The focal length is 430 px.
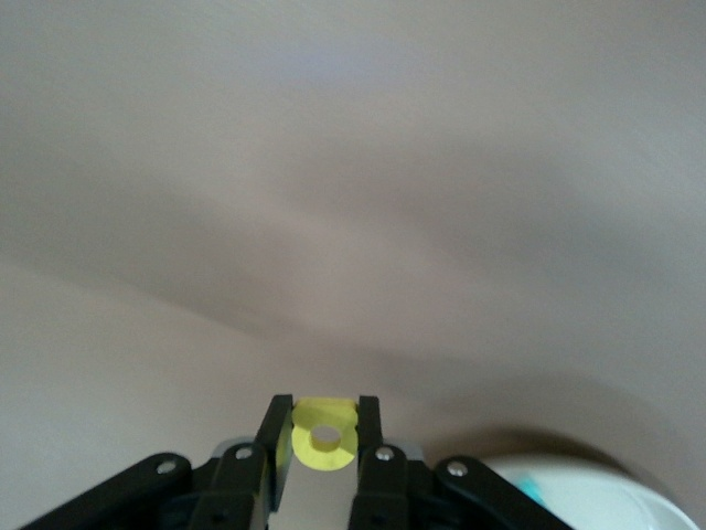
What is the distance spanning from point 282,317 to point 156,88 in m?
0.121

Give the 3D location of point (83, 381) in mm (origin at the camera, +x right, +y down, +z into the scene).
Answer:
(-162, 68, 251)

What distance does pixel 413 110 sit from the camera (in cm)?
18.0

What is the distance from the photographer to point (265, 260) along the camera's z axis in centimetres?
21.2

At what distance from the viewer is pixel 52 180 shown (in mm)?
203

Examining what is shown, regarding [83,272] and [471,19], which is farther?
[83,272]

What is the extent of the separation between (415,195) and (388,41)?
0.212 feet

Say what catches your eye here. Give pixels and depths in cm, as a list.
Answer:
- beige plate (601, 497): 24.7 cm

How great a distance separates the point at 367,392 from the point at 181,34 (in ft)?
0.641

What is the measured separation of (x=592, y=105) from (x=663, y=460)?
0.679ft

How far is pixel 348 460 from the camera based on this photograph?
15.2 cm

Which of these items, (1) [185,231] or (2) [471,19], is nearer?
(2) [471,19]

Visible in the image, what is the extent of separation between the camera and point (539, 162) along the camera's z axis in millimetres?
185

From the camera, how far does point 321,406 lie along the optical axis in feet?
0.492

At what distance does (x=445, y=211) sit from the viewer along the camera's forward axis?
19.6cm

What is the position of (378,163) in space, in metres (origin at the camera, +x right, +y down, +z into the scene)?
(0.010, -0.046, 0.190)

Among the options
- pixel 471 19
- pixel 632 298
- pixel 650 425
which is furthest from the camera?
pixel 650 425

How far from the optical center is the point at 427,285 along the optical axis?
211 millimetres
